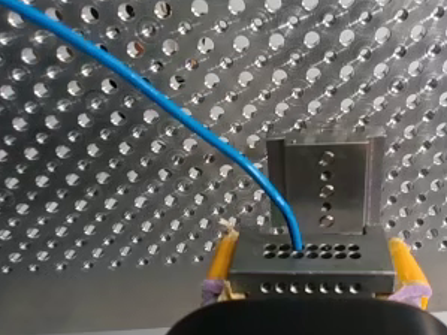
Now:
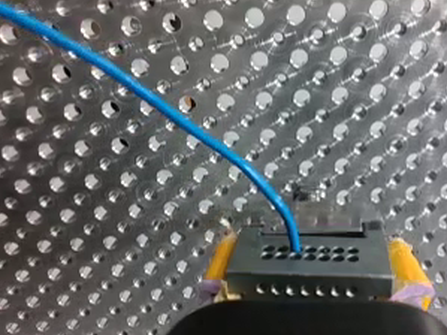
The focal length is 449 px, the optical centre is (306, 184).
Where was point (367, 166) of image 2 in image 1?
[370, 106]
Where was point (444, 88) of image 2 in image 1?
[443, 32]
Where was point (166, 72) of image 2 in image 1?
[186, 14]
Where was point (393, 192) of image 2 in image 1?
[393, 130]
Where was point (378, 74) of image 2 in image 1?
[383, 17]
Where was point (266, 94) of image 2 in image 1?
[279, 36]
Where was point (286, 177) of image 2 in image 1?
[295, 116]
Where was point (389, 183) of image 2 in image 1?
[389, 122]
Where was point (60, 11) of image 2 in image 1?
out of view
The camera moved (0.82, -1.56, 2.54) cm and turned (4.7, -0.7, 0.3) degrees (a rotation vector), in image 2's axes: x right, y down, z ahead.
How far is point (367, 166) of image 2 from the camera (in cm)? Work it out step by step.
In image 1: (370, 106)
Lens distortion: small
Corrected for the turn = (370, 106) rotated by (-4.7, 0.7, -0.3) degrees = (375, 143)
Parallax in y = 143 - 166 = -23 px
Pixels from centre = 143 - 184 = -41 px
Depth = (focal length * move down - pixels from centre * move ahead) / parallax = (449 * (-1.56) - (-41) * 2.54) / (-23) = (-700.44 - (-104.14)) / (-23) = -596.3 / (-23) = 25.9 cm
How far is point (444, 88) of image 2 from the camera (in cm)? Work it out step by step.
In image 1: (443, 32)
Lens distortion: small
Corrected for the turn = (443, 32) rotated by (-4.7, 0.7, -0.3) degrees = (445, 71)
Parallax in y = 71 - 88 = -17 px
Pixels from centre = 71 - 184 = -113 px
Depth = (focal length * move down - pixels from centre * move ahead) / parallax = (449 * (-1.56) - (-113) * 2.54) / (-17) = (-700.44 - (-287.02)) / (-17) = -413.42 / (-17) = 24.3 cm
